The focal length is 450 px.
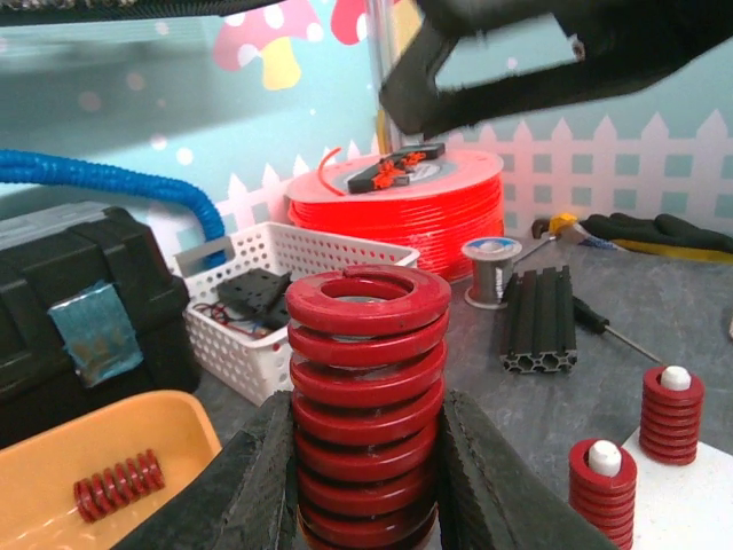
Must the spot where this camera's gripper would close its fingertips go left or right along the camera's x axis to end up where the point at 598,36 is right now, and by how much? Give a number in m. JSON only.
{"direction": "right", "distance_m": 0.062}

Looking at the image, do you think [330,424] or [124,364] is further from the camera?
[124,364]

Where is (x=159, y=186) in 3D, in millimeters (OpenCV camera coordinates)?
(-255, -112, 529)

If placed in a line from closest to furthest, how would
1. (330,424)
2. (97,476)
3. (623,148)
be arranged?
(330,424), (97,476), (623,148)

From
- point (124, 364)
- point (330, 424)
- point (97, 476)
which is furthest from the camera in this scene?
point (124, 364)

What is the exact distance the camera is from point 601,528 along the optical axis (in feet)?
0.69

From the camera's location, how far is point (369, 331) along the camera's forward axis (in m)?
0.07

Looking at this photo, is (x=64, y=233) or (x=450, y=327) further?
(x=450, y=327)

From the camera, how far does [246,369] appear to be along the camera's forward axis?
37.7 cm

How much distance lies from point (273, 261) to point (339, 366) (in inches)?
23.72

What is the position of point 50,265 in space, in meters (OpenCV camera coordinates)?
(-0.242, -0.011, 0.330)

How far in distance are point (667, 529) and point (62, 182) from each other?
1.874ft

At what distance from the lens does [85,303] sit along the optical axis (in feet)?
1.12

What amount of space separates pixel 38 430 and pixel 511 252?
45.1 centimetres

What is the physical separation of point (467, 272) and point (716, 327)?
26.0 centimetres

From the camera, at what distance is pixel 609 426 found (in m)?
0.32

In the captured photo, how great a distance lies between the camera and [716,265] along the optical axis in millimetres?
504

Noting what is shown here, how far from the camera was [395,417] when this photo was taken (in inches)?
3.10

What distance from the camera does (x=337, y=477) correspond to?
0.08 meters

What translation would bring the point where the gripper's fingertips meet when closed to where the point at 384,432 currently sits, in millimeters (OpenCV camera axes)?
(1, -7, -18)

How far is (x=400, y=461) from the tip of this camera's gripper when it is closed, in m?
0.02

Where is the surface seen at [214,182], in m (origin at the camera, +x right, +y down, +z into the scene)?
(-0.222, -0.136, 0.622)

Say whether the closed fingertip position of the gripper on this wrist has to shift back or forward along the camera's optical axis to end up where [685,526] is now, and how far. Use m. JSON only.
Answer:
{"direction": "forward", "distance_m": 0.140}

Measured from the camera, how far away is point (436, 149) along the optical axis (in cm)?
68.4

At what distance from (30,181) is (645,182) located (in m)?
0.73

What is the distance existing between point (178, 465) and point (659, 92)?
0.67 metres
